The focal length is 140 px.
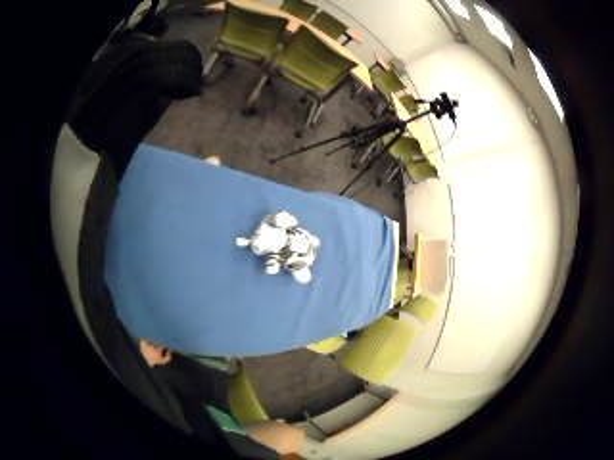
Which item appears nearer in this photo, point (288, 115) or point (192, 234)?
point (192, 234)

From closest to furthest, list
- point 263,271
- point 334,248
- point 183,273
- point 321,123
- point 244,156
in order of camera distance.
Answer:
point 183,273
point 263,271
point 334,248
point 244,156
point 321,123

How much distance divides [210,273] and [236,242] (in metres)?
0.09

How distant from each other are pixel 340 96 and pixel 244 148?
6.071 feet

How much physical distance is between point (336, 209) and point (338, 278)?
0.23 meters

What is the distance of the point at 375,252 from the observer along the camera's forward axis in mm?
573

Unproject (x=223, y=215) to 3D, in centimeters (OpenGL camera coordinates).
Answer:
(-18.7, 1.2, -27.8)

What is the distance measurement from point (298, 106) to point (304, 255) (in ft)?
5.43

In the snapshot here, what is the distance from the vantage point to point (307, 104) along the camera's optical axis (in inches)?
54.10

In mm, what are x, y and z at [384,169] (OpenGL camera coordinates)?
(1232, 877, -2208)

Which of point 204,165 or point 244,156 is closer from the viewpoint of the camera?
point 204,165

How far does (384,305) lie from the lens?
603 millimetres

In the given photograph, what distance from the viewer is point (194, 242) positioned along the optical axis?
0.783 feet

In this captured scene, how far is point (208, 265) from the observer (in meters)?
0.25

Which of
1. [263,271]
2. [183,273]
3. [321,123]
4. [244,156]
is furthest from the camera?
[321,123]

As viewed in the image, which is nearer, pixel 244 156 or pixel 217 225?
pixel 217 225

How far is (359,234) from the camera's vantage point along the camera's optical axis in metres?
0.52

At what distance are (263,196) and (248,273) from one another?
182 millimetres

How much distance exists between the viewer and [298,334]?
1.146 feet

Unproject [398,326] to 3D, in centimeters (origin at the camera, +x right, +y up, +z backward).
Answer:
(61.3, -75.1, -77.6)

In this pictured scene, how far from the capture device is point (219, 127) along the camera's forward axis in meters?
0.86

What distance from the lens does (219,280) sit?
0.26 meters

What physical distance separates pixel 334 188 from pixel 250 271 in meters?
1.33
